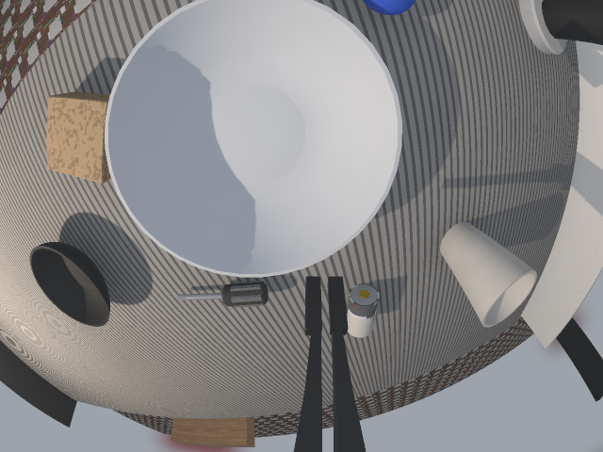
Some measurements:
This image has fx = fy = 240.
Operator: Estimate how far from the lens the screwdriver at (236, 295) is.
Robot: 0.222 m.
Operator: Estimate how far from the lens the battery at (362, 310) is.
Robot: 0.237 m.
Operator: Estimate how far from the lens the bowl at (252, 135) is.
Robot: 0.165 m.
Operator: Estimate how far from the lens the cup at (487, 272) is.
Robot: 0.170 m.
